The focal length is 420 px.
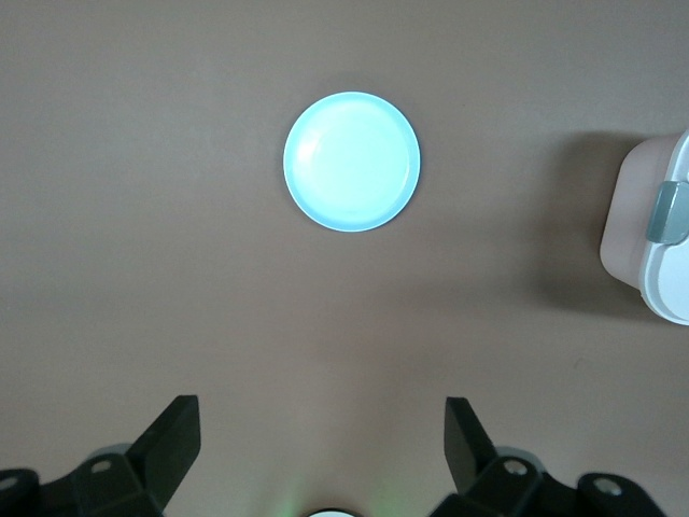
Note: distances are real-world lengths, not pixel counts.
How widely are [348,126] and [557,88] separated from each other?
28.5 cm

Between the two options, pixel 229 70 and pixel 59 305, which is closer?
pixel 229 70

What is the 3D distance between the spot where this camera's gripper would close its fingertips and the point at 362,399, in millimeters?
516

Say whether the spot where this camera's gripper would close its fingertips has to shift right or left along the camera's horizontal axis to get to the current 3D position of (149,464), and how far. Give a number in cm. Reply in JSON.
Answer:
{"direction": "left", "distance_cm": 4.5}

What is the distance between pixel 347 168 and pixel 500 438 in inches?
19.19

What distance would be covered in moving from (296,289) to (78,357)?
14.57 inches

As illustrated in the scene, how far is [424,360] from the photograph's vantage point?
64.0cm

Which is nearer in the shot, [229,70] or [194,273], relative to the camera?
[229,70]

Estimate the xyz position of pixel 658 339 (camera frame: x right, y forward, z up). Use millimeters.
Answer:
(468, 624, -116)

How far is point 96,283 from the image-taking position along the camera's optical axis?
0.63 m

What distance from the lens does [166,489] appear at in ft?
0.41

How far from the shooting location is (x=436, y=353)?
0.64 m

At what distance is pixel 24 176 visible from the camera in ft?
1.97

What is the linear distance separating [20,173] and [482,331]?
0.72 m

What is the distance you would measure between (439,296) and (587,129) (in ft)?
1.00

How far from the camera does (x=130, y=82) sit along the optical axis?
0.57 m

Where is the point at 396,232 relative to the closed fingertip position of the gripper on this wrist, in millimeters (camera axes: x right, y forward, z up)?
(81, 438, 107)

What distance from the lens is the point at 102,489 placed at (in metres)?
0.10

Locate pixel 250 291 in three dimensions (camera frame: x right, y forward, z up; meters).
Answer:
(-0.146, 0.626, -0.042)

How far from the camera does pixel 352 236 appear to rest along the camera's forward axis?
0.60 meters

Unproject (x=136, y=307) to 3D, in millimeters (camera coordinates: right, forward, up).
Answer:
(-325, 637, -68)

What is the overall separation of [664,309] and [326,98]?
0.48 m

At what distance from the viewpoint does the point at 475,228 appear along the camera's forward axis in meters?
0.60

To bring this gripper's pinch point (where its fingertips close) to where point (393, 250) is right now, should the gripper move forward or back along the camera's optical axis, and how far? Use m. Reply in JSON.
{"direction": "forward", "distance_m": 0.443}
